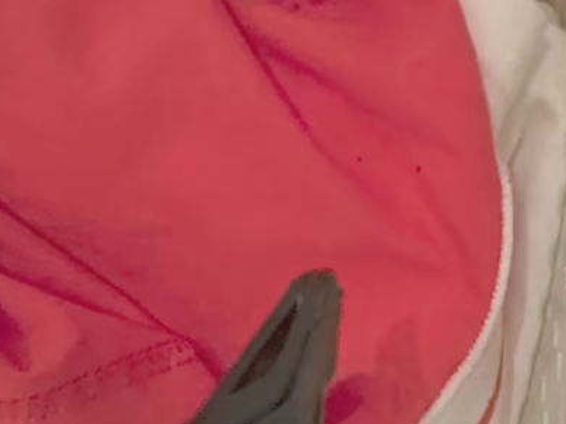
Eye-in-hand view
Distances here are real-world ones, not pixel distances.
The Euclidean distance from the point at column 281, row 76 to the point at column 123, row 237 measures 4.8 cm.
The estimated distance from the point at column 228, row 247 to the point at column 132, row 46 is 4.6 cm.
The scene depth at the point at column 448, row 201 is 14.1 cm.
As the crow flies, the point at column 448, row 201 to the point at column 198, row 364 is 6.6 cm.
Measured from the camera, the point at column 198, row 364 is 16.7 cm away.
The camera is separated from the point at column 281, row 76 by 15.6 cm.
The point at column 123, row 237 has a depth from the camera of 16.6 cm.
